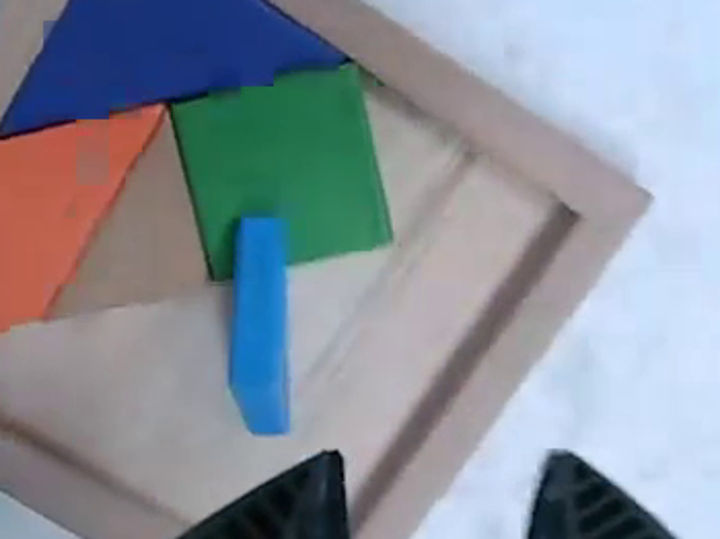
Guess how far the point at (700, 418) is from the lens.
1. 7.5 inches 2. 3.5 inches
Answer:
1
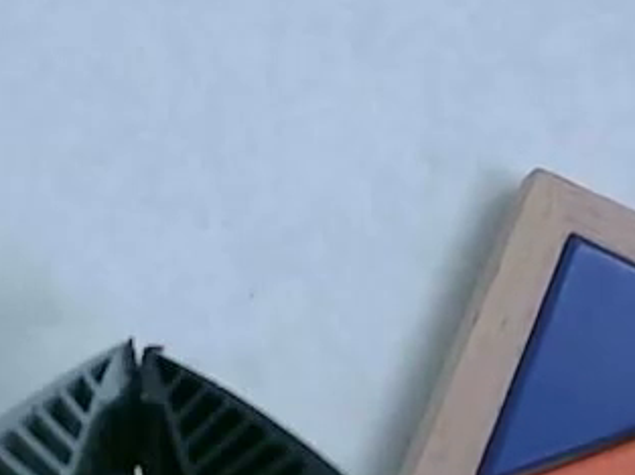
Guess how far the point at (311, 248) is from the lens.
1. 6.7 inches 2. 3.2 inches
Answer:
1
